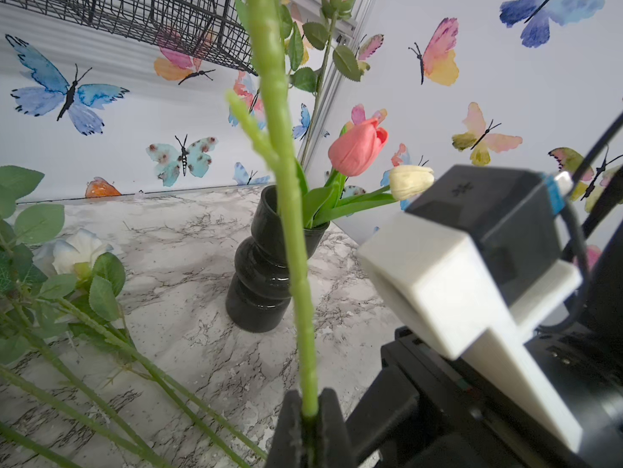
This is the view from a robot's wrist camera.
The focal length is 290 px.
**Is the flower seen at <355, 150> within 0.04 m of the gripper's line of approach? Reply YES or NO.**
NO

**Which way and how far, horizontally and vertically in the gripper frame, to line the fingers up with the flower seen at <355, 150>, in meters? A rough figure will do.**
right 0.04 m, up 0.05 m

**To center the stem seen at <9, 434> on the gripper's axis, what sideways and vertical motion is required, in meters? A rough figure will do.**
left 0.25 m, down 0.16 m

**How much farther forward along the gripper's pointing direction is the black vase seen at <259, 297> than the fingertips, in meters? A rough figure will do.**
0.24 m

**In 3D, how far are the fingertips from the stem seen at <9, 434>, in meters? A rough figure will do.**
0.31 m

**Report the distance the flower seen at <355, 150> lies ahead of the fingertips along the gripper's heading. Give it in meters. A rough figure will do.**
0.16 m

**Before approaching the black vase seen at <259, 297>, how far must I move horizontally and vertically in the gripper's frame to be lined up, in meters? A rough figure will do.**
left 0.06 m, down 0.15 m

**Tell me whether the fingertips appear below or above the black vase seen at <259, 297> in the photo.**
below

